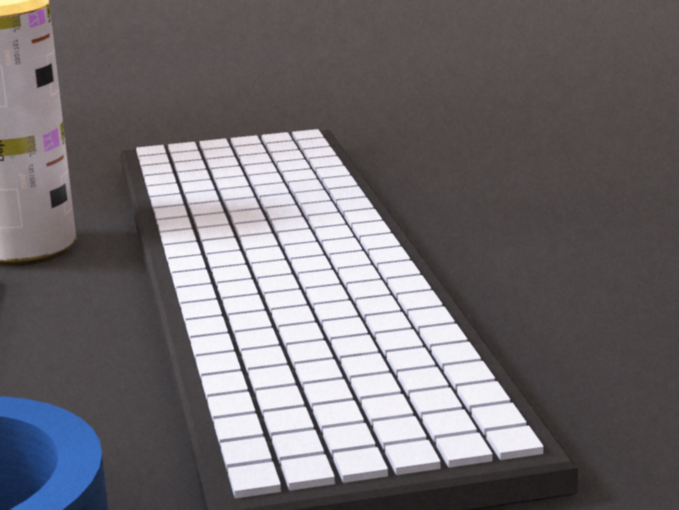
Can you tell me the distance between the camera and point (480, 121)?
0.964 metres

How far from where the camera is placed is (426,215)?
2.633 ft

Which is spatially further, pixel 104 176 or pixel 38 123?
pixel 104 176

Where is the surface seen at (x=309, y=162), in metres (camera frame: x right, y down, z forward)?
(-0.017, -0.053, 0.853)

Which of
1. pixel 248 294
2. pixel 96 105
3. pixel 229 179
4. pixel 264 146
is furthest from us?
pixel 96 105

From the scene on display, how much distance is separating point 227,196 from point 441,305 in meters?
0.188

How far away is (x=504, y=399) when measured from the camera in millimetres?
560

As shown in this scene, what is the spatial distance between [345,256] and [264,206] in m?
0.089

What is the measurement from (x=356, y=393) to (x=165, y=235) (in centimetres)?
20.2

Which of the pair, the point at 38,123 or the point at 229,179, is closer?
the point at 38,123

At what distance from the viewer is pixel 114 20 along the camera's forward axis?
1.303 meters

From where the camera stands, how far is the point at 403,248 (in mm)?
719

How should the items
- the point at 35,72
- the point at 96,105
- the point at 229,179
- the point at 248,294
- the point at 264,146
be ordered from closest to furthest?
the point at 248,294 → the point at 35,72 → the point at 229,179 → the point at 264,146 → the point at 96,105

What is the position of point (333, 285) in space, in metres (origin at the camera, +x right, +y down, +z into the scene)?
(-0.003, 0.014, 0.674)

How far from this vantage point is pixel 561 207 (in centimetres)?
80.5

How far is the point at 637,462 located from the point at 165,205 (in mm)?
330

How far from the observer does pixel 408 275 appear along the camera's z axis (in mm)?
680

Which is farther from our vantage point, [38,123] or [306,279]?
[38,123]

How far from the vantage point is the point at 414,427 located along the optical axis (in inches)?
21.33

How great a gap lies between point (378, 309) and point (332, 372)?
0.210ft

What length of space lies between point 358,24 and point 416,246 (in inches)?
20.67

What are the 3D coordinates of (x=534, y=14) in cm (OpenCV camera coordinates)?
(16.6, -20.4, 125.4)

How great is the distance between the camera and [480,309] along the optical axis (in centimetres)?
68.1
